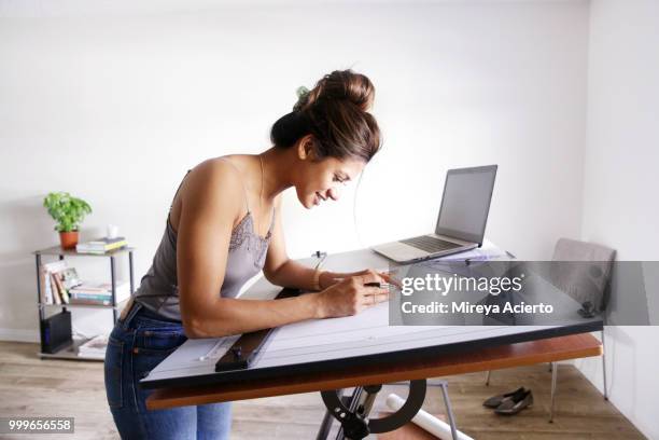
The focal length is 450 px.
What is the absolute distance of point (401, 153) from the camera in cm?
286

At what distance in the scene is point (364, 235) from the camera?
115 inches

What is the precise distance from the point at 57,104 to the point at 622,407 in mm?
3830

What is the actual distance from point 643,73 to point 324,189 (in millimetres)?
1849

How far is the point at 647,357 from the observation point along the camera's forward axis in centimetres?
203

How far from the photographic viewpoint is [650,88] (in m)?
1.96

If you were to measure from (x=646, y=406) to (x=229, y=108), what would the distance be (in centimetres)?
277

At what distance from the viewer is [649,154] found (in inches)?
77.7

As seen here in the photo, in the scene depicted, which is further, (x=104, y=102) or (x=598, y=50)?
(x=104, y=102)

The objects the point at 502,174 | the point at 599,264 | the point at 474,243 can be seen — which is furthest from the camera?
the point at 502,174

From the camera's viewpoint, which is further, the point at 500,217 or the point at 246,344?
the point at 500,217

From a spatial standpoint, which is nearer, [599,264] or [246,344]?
[246,344]

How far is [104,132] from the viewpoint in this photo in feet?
9.98

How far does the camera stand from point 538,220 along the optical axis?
280 centimetres

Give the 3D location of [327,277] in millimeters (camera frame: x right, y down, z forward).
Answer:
(-4, 145, 1129)

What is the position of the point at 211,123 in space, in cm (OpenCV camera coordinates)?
(-78, -64, 297)

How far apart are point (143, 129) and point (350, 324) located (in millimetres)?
2661

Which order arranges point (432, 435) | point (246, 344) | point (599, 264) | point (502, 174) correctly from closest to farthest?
point (246, 344)
point (432, 435)
point (599, 264)
point (502, 174)

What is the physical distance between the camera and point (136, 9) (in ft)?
9.48

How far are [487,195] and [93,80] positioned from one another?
2702mm

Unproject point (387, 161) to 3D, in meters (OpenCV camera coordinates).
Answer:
(0.37, -0.38, 2.87)

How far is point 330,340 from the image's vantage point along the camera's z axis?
28.7 inches

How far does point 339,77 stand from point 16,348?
324 centimetres
